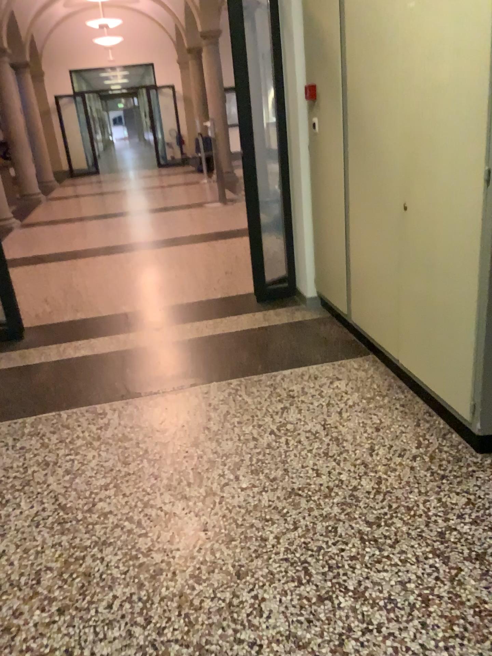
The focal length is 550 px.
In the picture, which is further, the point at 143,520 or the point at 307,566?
the point at 143,520

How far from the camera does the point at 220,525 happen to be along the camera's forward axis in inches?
80.4

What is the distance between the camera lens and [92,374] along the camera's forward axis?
333cm

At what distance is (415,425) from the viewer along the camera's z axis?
2504 millimetres

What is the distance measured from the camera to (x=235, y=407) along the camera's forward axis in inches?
111

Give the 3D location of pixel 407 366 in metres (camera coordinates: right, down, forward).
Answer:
(0.82, 0.23, 2.77)

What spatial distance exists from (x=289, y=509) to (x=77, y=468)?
100cm

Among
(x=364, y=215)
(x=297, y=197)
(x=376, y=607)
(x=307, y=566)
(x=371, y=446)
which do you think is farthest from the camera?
(x=297, y=197)

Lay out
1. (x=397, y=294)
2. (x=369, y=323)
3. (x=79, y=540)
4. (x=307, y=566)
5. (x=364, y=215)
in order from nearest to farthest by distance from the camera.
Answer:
(x=307, y=566) < (x=79, y=540) < (x=397, y=294) < (x=364, y=215) < (x=369, y=323)

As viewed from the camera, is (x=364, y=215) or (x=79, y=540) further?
(x=364, y=215)

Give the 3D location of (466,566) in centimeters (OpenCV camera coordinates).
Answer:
(71, 79, 176)

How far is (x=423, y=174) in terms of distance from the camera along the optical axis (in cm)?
229

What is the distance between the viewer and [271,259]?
4430 mm

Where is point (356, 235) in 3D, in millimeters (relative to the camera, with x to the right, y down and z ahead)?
(640, -489, 3152)

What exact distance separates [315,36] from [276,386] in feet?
6.87

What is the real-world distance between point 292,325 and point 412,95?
182cm

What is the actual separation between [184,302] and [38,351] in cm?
119

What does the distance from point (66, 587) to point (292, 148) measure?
3016 mm

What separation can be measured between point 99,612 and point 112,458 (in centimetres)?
84

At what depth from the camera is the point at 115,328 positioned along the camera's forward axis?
4023mm

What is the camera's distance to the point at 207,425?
2.69m

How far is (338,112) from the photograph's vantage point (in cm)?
309
